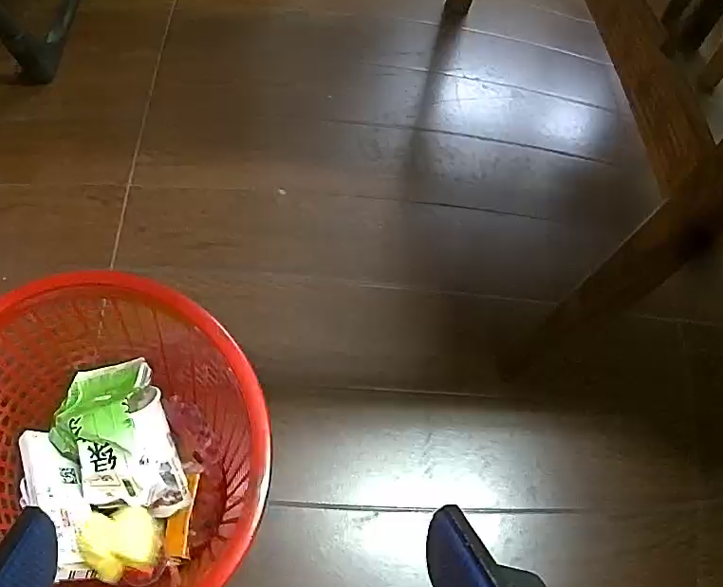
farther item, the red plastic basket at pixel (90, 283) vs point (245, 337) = point (245, 337)
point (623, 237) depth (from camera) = 620 millimeters
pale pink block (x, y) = not found
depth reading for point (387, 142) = 613 millimeters
